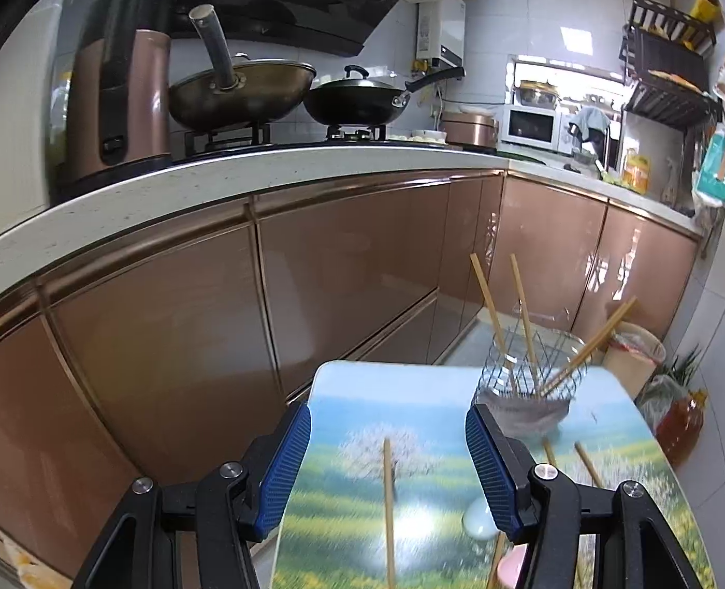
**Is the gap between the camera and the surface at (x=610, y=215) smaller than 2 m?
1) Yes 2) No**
1

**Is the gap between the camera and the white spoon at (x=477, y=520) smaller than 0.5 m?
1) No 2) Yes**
2

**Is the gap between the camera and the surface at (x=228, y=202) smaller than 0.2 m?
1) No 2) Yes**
1

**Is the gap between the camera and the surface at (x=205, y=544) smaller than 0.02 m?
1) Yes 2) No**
2

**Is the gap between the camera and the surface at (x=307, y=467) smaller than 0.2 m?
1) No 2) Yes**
1

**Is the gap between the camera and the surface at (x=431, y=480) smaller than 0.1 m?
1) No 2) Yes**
1

